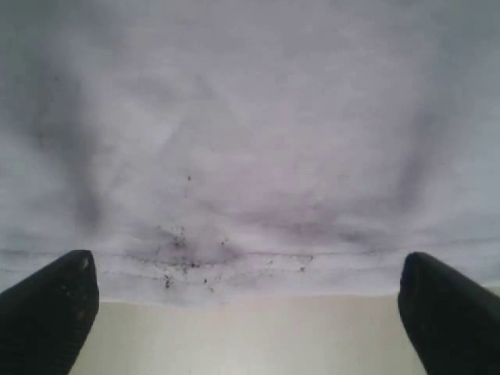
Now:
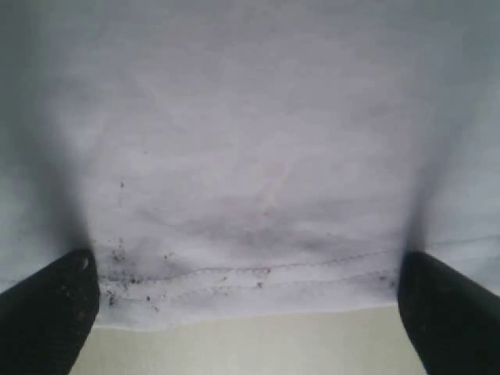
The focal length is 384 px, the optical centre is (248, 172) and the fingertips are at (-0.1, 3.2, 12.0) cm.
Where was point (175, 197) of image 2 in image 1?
[235, 190]
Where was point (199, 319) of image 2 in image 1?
[247, 297]
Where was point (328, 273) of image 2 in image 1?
[365, 262]
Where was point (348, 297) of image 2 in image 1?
[381, 283]
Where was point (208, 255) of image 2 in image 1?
[260, 241]
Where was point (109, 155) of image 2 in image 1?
[180, 150]
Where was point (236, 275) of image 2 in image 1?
[281, 260]
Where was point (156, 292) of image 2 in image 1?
[213, 275]
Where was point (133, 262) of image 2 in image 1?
[192, 248]
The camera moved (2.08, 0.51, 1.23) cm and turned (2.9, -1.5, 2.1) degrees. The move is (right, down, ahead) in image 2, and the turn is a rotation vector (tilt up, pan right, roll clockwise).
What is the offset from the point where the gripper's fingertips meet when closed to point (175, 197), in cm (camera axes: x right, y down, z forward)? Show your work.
In image 1: (235, 190)
Lens distortion: small
Without the rotation = (235, 190) rotated by (-2.9, 1.5, -2.1) degrees = (246, 210)
Shift in x = 246 - 175 = 71 px
Pixels from centre = 246 - 248 = -2 px
Depth = (focal length * move right - pixels from centre * move ahead) / shift = (384 * 2.08 - (-2) * 1.23) / 71 = (798.72 - (-2.46)) / 71 = 801.18 / 71 = 11.3 cm
Right of the camera = (x - centre x) * depth / focal length = (175 - 248) * 11.3 / 384 = -2.1 cm
Down from the camera = (y - centre y) * depth / focal length = (197 - 172) * 11.3 / 384 = 0.7 cm
Offset = (right, down, depth) - fingertips = (-2.1, 0.7, 11.3) - (-0.1, 3.2, 12.0) = (-2.0, -2.5, -0.7) cm
Between the fingers? no
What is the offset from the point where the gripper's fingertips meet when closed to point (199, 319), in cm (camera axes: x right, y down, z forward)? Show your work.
In image 1: (247, 297)
Lens distortion: small
Without the rotation = (247, 297) rotated by (-2.9, 1.5, -2.1) degrees = (262, 319)
Shift in x = 262 - 199 = 63 px
Pixels from centre = 262 - 248 = 14 px
Depth = (focal length * move right - pixels from centre * move ahead) / shift = (384 * 2.08 - 14 * 1.23) / 63 = (798.72 - 17.22) / 63 = 781.5 / 63 = 12.4 cm
Right of the camera = (x - centre x) * depth / focal length = (199 - 248) * 12.4 / 384 = -1.6 cm
Down from the camera = (y - centre y) * depth / focal length = (319 - 172) * 12.4 / 384 = 4.7 cm
Offset = (right, down, depth) - fingertips = (-1.6, 4.7, 12.4) - (-0.1, 3.2, 12.0) = (-1.5, 1.5, 0.4) cm
Between the fingers? maybe
